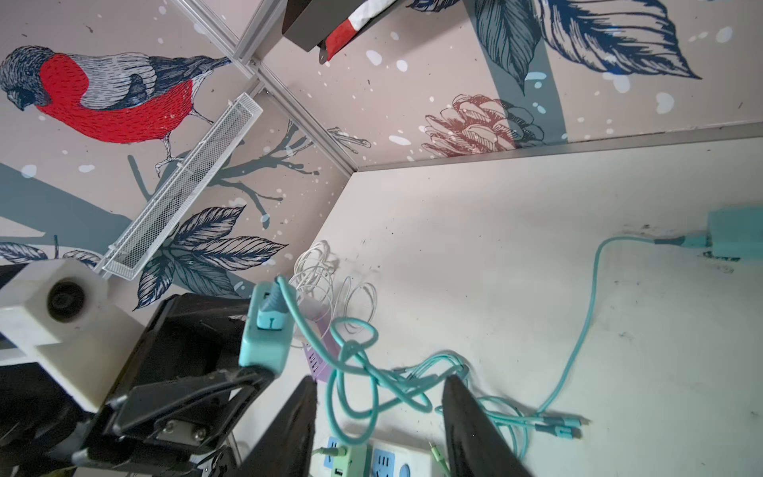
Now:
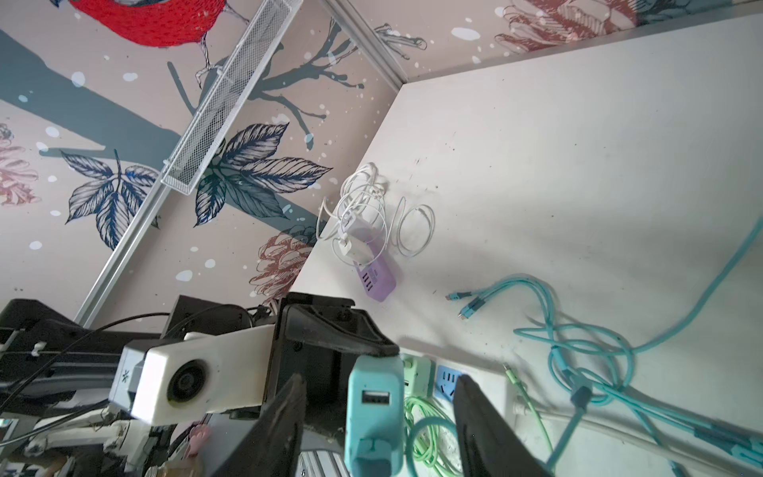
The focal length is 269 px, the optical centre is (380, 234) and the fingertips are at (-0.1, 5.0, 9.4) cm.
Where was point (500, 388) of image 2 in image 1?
[425, 467]
